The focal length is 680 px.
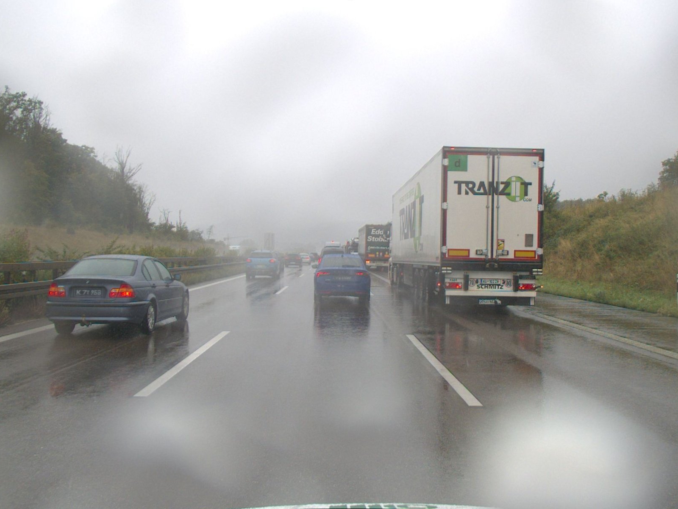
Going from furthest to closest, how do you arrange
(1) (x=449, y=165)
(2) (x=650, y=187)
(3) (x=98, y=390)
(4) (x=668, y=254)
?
(2) (x=650, y=187), (4) (x=668, y=254), (1) (x=449, y=165), (3) (x=98, y=390)

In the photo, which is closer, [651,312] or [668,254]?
[651,312]

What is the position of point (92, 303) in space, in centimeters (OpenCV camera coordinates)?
(-413, 77, 1152)

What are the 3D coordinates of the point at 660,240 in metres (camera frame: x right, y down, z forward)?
(14.36, -0.60, 30.34)

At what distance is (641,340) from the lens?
12.4m

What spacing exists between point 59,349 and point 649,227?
28.2 m

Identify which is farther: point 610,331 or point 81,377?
point 610,331

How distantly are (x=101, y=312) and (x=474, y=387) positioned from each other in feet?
21.6

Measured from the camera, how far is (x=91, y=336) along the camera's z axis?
11514mm

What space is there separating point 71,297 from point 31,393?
161cm

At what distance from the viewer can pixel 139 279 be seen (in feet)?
38.4

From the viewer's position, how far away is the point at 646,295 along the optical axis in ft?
71.6

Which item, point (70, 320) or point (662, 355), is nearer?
point (662, 355)

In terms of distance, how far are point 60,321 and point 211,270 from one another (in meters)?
28.4

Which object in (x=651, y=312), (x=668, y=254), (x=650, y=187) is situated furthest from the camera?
(x=650, y=187)

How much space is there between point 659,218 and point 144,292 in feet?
91.5

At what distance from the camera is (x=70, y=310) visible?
11.4m

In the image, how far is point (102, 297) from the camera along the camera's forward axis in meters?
11.5

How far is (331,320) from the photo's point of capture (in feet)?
66.6

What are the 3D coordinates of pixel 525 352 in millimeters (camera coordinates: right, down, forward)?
(2902, 1456, 10610)

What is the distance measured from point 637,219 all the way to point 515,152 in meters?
21.8

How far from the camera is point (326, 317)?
66.5 ft

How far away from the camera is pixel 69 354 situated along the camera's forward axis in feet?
37.7
